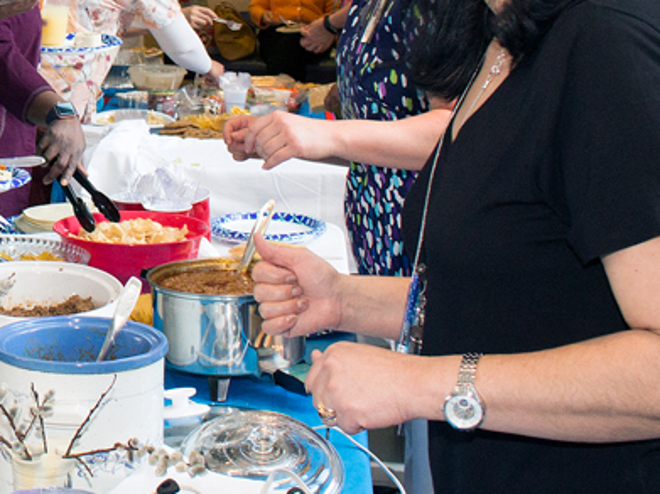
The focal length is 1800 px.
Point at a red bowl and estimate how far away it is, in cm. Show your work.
Position in the image: (134, 253)
Edge pixels: (56, 231), (200, 241)
Span in pixels = √((200 - 56)² + (241 - 231)²) = 144 px
True span ≈ 24.0 cm
Distance from the camera = focal length · true span / span in pixels = 1800 · 24.0 / 144 = 300.0 cm
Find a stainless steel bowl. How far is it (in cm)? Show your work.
Position in the image: (208, 324)
Edge pixels: (146, 273), (260, 368)
Span in pixels = √((260 - 146)² + (368 - 273)²) = 148 px
True span ≈ 21.6 cm
Distance from the camera = focal length · true span / span in pixels = 1800 · 21.6 / 148 = 262.7 cm
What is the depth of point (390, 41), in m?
2.973
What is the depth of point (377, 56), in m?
3.025
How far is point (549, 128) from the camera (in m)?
1.932
